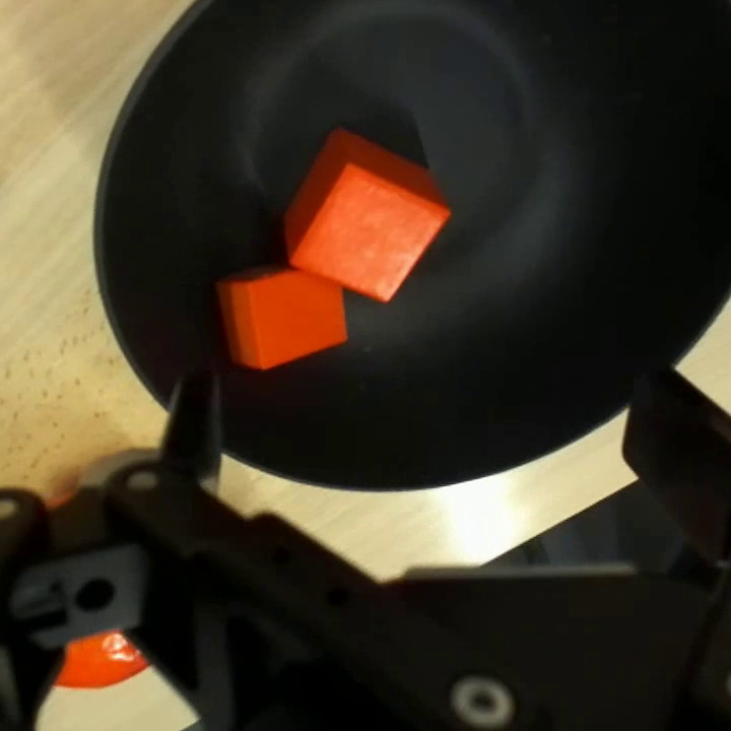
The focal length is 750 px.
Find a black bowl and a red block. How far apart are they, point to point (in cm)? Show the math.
Black bowl: pixel (577, 108), depth ≈ 21.5 cm
Red block: pixel (370, 211), depth ≈ 20.7 cm
Difference across the image ≈ 6.8 cm
Depth difference = 21.5 − 20.7 = 0.8 cm
Total distance = √(difference across the image² + depth difference²) = √(6.8² + 0.8²) = 6.8 cm
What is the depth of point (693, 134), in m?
0.191
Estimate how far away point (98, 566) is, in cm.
11.1
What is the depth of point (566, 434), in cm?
22.4
